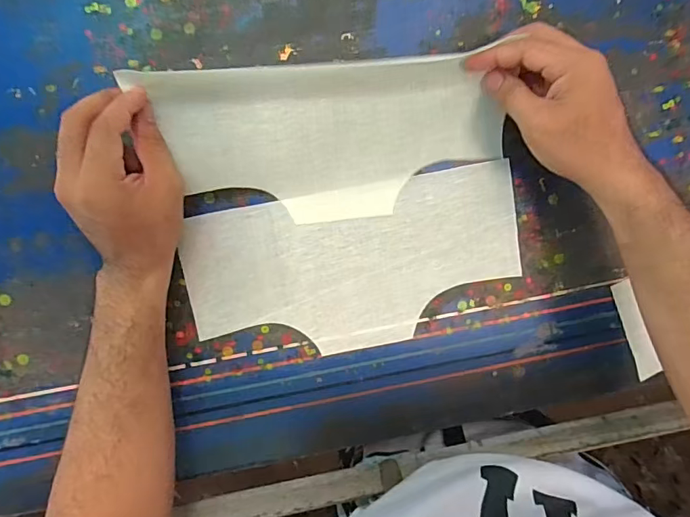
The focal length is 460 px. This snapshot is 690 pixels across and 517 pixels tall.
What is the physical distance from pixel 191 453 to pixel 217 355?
0.109m

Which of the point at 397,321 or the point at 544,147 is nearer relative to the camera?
the point at 544,147

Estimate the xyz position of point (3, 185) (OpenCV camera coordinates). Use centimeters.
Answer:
(-29.8, -6.3, 40.0)

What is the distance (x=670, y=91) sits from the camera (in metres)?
0.424

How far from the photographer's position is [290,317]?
0.432m

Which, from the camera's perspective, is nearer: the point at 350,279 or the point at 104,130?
the point at 104,130

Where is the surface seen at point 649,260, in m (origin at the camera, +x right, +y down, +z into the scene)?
(0.222, 0.001, 0.337)

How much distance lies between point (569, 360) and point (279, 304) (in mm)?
298

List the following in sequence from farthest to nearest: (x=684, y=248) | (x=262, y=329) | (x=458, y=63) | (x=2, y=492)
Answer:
(x=2, y=492), (x=262, y=329), (x=458, y=63), (x=684, y=248)

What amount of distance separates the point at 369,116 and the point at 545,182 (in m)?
0.176

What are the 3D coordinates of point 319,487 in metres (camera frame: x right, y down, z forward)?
(-0.025, 0.226, 0.452)

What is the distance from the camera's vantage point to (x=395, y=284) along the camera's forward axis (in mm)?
435

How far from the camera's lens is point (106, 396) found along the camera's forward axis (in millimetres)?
352

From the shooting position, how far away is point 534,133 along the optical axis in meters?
0.345

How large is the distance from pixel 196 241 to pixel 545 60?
317 millimetres

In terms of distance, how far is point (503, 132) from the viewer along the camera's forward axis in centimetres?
41.6

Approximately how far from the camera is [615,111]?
1.065ft

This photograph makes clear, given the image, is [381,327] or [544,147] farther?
[381,327]

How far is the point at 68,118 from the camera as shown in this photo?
32.2cm

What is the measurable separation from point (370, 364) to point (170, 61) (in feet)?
1.075

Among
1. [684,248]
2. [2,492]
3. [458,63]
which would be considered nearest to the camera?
[684,248]

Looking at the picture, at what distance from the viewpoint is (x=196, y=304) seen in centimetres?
42.2

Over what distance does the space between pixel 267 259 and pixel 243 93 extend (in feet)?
0.474
